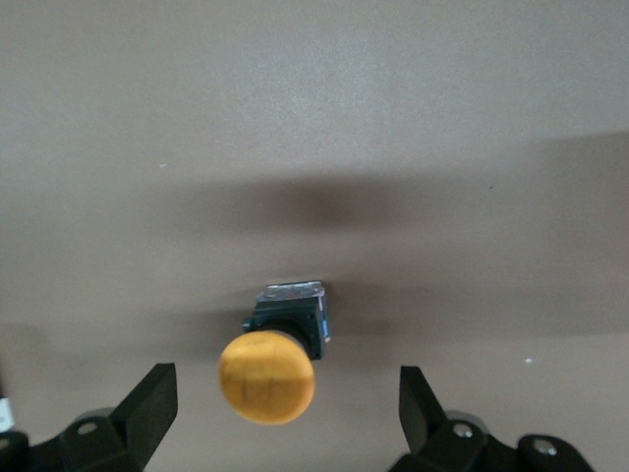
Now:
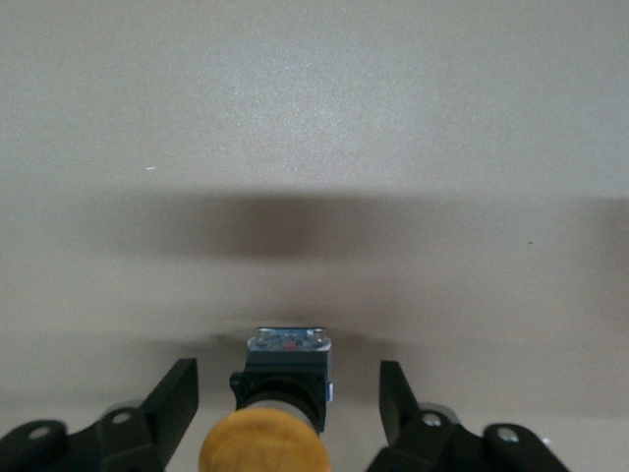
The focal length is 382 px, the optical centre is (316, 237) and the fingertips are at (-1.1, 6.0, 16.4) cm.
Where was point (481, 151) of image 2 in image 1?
[435, 113]
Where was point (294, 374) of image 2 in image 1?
[291, 314]
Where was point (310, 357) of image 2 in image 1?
[305, 302]
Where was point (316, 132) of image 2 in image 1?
[291, 116]
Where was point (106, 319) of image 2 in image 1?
[147, 291]
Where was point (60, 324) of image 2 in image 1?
[112, 299]
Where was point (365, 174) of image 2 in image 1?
[337, 147]
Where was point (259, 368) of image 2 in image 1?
[265, 312]
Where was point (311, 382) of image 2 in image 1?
[305, 319]
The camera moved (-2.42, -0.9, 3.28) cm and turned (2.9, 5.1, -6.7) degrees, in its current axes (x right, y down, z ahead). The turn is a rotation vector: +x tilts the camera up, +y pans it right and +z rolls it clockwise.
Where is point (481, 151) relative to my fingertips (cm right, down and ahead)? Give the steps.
Same point in image 1: (435, 113)
Lens distortion: small
Without the rotation = (435, 113) rotated by (-2.9, -5.1, 6.7) degrees = (409, 149)
Parallax in x = 409 - 481 = -72 px
Pixels from centre = 409 - 316 = 93 px
Depth = (focal length * move right - pixels from centre * move ahead) / parallax = (382 * (-2.42) - 93 * 3.28) / (-72) = (-924.44 - 305.04) / (-72) = -1229.48 / (-72) = 17.1 cm
Right of the camera = (x - centre x) * depth / focal length = (481 - 316) * 17.1 / 382 = 7.4 cm
Down from the camera = (y - centre y) * depth / focal length = (151 - 237) * 17.1 / 382 = -3.8 cm
Offset = (right, down, depth) - fingertips = (7.4, -3.8, 17.1) - (-1.1, 6.0, 16.4) = (8.5, -9.8, 0.7) cm
Between the fingers? no
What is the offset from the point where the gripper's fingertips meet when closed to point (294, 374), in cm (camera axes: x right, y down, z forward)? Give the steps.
Same point in image 1: (291, 314)
Lens distortion: small
Without the rotation = (291, 314) rotated by (-2.9, -5.1, 6.7) degrees = (246, 330)
Parallax in x = 246 - 294 = -48 px
Pixels from centre = 246 - 316 = -70 px
Depth = (focal length * move right - pixels from centre * move ahead) / parallax = (382 * (-2.42) - (-70) * 3.28) / (-48) = (-924.44 - (-229.6)) / (-48) = -694.84 / (-48) = 14.5 cm
Right of the camera = (x - centre x) * depth / focal length = (294 - 316) * 14.5 / 382 = -0.8 cm
Down from the camera = (y - centre y) * depth / focal length = (374 - 237) * 14.5 / 382 = 5.2 cm
Offset = (right, down, depth) - fingertips = (-0.8, 5.2, 14.5) - (-1.1, 6.0, 16.4) = (0.3, -0.8, -1.9) cm
Between the fingers? yes
